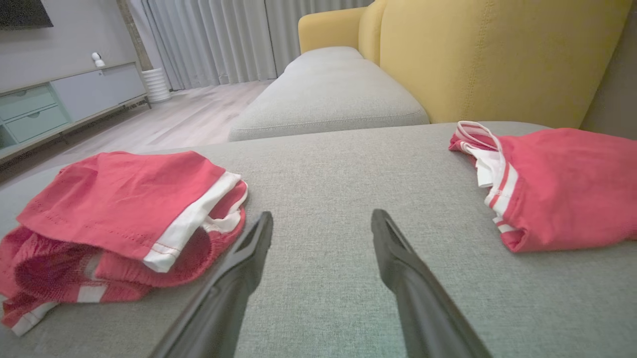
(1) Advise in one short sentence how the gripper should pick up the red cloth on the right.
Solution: Pinch several layers of the folded cloth firmly and lift slowly so it doesn't unfold.
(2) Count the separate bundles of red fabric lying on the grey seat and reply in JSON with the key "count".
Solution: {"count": 2}
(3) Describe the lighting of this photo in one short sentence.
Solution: The scene is brightly and fairly evenly lit, with soft shadows.
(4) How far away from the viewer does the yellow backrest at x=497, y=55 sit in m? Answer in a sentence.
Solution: I'd estimate 0.479 m.
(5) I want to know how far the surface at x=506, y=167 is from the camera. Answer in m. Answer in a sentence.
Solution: It's about 0.213 m away.
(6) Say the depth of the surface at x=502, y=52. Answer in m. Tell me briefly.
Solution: About 0.475 m from the camera.
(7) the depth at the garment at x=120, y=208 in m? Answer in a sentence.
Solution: It's about 0.188 m away.
